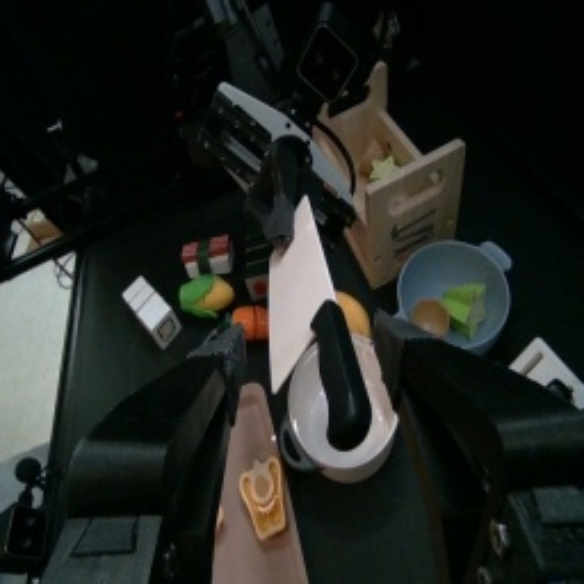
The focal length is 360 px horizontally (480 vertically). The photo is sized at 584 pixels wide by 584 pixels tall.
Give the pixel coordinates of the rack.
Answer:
(407,156)

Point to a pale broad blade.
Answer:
[293, 309]

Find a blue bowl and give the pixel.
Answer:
(432,270)

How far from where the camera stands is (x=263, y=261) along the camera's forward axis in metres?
0.56

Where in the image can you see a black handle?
[338, 384]

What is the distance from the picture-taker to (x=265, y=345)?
1.738 ft
